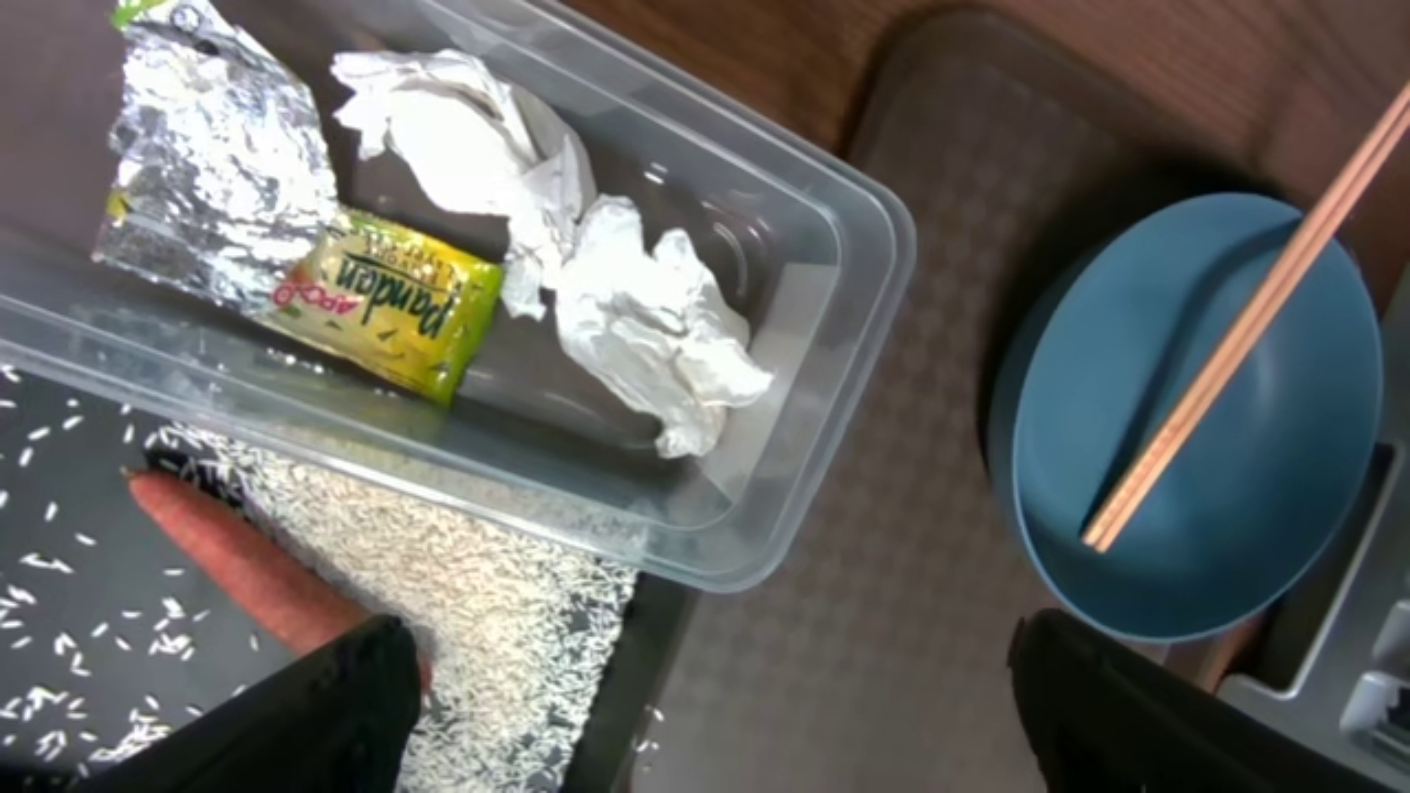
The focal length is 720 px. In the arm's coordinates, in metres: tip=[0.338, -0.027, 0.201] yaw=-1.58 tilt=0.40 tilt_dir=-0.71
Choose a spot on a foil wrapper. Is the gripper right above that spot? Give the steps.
Foil wrapper: at (221, 179)
Spot straight below the gripper: (575, 404)
Offset right in the image ≈ -0.118 m
Offset up in the image ≈ 0.082 m
Image right, in the arm's axes = (cos(yaw), sin(yaw)) = (cos(-1.58), sin(-1.58)) = (-0.009, -1.000)
Image up, in the arm's axes = (-sin(yaw), cos(yaw)) = (1.000, -0.009)
Move = offset right × image right + offset up × image up = -0.118 × (-0.009, -1.000) + 0.082 × (1.000, -0.009) = (0.083, 0.117) m
Goal = tip + move = (0.338, -0.027) + (0.083, 0.117) = (0.421, 0.090) m
Length of the move = √(0.083² + 0.117²) = 0.143 m
Lined up (within 0.02 m)? 0.143 ≥ 0.02, so no
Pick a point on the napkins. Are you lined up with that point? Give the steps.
Napkins: at (551, 243)
Spot straight below the gripper: (575, 404)
Offset right in the image ≈ -0.010 m
Offset up in the image ≈ 0.063 m
Image right, in the arm's axes = (cos(yaw), sin(yaw)) = (cos(-1.58), sin(-1.58)) = (-0.009, -1.000)
Image up, in the arm's axes = (-sin(yaw), cos(yaw)) = (1.000, -0.009)
Move = offset right × image right + offset up × image up = -0.010 × (-0.009, -1.000) + 0.063 × (1.000, -0.009) = (0.063, 0.009) m
Goal = tip + move = (0.338, -0.027) + (0.063, 0.009) = (0.401, -0.018) m
Length of the move = √(0.063² + 0.009²) = 0.064 m
Lined up (within 0.02 m)? 0.064 ≥ 0.02, so no
